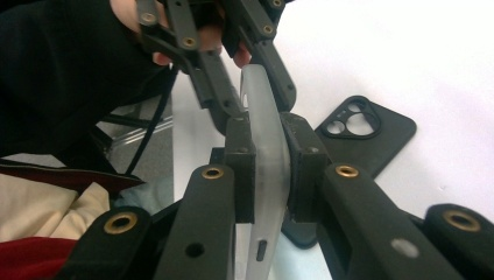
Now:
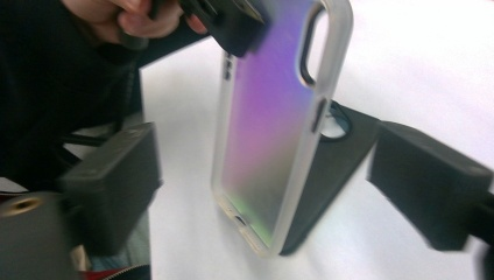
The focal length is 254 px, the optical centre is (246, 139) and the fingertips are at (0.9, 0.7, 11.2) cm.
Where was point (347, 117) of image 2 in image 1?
[377, 115]
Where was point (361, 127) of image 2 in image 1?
[392, 126]
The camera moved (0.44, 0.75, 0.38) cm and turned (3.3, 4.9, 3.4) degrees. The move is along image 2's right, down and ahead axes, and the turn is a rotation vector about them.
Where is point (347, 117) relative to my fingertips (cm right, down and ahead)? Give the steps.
Same point in image 1: (377, 115)
Lens distortion: small
Corrected for the turn = (377, 115) rotated by (-3.3, -4.9, -3.4) degrees = (349, 124)
Parallax in y = 124 - 117 = 7 px, too small to triangulate
Depth ≈ 26.3 cm
Right of the camera = (x - centre x) · depth / focal length = (347 - 246) · 26.3 / 254 = 10.5 cm
Down from the camera = (y - centre y) · depth / focal length = (117 - 139) · 26.3 / 254 = -2.3 cm
From the fingertips = (right, down, depth) - fingertips = (10.5, -2.3, 26.3) - (0.9, 0.7, 11.2) = (9.6, -3.0, 15.1) cm
Would the fingertips close on that exact spot? no
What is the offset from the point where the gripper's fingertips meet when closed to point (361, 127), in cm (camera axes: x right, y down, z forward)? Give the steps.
Same point in image 1: (392, 126)
Lens distortion: small
Corrected for the turn = (392, 126) rotated by (-3.3, -4.9, -3.4) degrees = (364, 133)
Parallax in y = 133 - 127 = 6 px, too small to triangulate
Depth ≈ 25.0 cm
Right of the camera = (x - centre x) · depth / focal length = (361 - 246) · 25.0 / 254 = 11.3 cm
Down from the camera = (y - centre y) · depth / focal length = (127 - 139) · 25.0 / 254 = -1.2 cm
From the fingertips = (right, down, depth) - fingertips = (11.3, -1.2, 25.0) - (0.9, 0.7, 11.2) = (10.4, -1.9, 13.8) cm
Would the fingertips close on that exact spot? no
